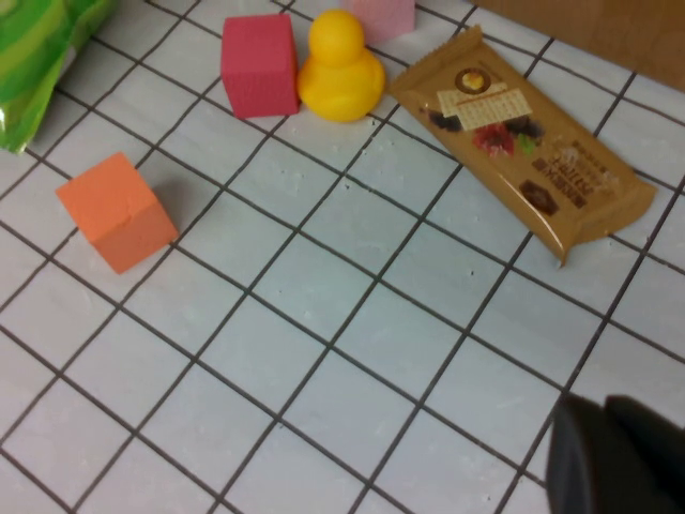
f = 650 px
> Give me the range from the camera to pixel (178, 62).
about 37.8cm
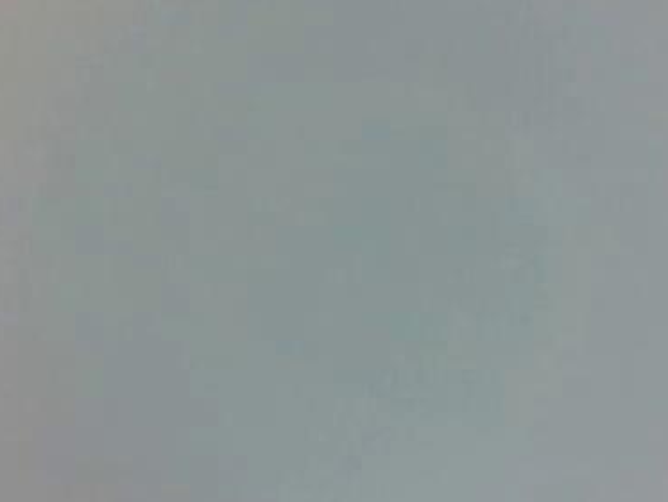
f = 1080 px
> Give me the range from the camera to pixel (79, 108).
about 55.5cm
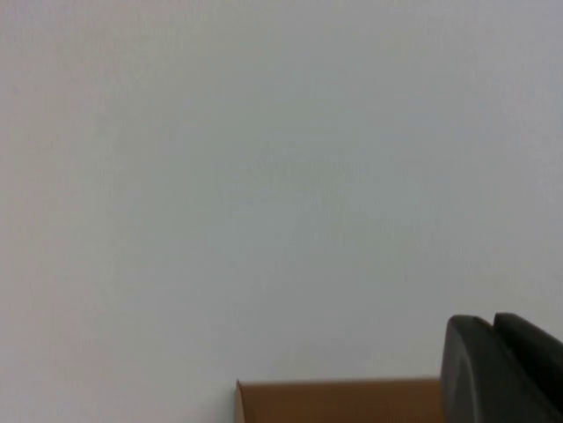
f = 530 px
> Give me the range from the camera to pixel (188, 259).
about 58.2cm
